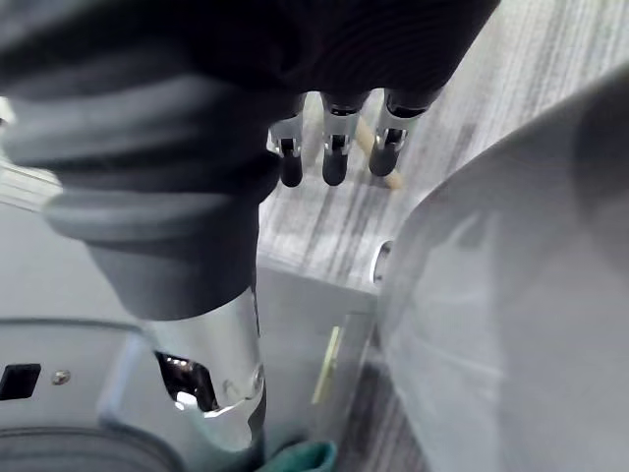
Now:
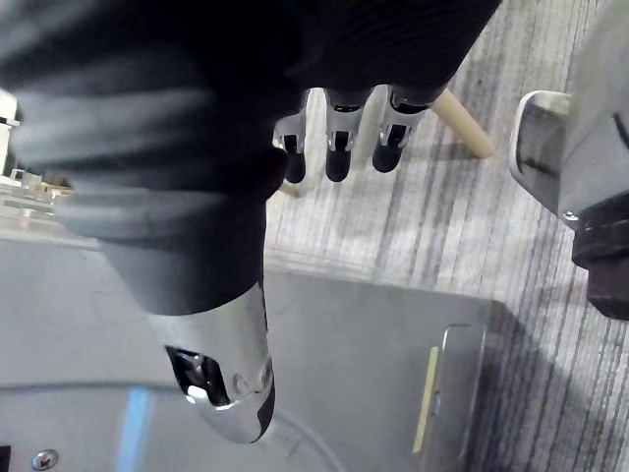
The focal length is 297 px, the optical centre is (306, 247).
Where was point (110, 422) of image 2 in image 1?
[107, 354]
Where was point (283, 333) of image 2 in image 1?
hidden
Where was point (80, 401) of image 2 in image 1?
[89, 337]
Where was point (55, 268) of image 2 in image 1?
hidden
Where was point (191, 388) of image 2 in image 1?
on the gripper
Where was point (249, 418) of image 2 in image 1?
on the gripper
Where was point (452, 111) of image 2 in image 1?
hidden
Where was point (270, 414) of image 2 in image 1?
on the gripper
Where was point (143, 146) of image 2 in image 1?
on the gripper
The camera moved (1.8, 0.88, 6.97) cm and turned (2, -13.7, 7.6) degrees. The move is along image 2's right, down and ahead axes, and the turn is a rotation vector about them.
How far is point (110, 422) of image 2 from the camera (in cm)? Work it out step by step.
Match in image 1: (107, 354)
Lens distortion: small
Without the rotation = (107, 354) rotated by (-2, 13.7, -7.6) degrees = (209, 372)
Disparity in x = 209 − 110 = 99 px
Pixels from centre = 209 − 306 = -97 px
Depth = (focal length × move right − pixels from centre × move ahead) / disparity = (297 × 1.8 − (-97) × 6.97) / 99 = (534.6 − (-676.09)) / 99 = 1210.69 / 99 = 12.2 cm
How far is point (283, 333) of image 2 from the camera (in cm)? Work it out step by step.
Match in image 1: hidden, so can't triangulate
Depth ≈ 17.3 cm
